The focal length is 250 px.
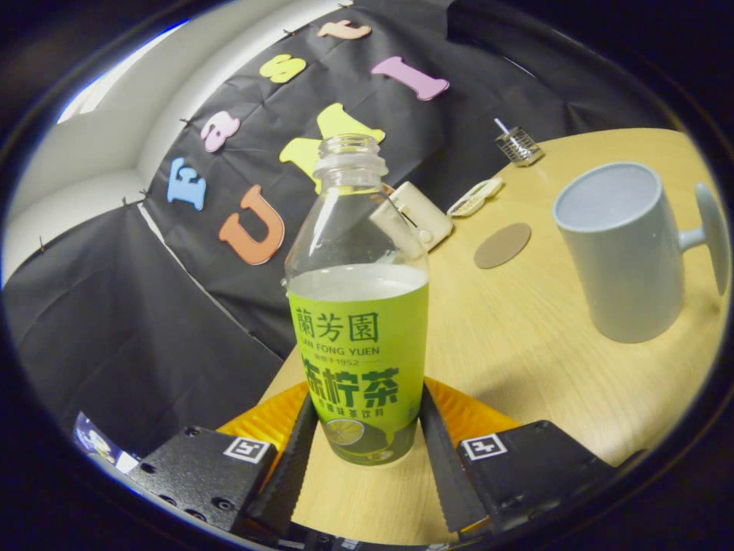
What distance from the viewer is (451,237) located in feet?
1.709

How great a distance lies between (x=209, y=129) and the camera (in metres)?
0.765

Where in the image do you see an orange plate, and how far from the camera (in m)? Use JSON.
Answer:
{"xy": [462, 410], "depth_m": 0.092}

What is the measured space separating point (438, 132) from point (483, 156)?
0.177 m

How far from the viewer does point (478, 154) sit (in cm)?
67.0

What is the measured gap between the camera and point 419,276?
0.310 ft

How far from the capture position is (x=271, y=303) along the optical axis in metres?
1.024

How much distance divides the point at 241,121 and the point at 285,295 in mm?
920

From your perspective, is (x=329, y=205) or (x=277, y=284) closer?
(x=329, y=205)

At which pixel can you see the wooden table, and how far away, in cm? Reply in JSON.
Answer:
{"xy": [531, 359], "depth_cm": 14.3}

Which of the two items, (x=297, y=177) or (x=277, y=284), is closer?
(x=297, y=177)

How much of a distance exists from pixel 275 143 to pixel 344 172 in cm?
94.1

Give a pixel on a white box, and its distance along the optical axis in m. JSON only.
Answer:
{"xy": [417, 215], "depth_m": 0.501}

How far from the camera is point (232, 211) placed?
912 mm

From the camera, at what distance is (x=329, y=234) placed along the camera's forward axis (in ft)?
0.298

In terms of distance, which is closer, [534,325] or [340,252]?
[340,252]

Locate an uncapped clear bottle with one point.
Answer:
(358,337)

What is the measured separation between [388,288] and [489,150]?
856 mm

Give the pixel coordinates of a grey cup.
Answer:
[626, 252]

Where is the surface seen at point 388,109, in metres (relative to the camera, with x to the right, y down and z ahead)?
(0.073, -0.665, 0.660)

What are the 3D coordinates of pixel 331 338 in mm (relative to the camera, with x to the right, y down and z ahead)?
(-13, 27, 89)

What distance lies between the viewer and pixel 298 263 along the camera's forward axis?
0.307 feet

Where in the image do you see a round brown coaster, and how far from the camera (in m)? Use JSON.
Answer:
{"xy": [502, 245], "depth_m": 0.332}
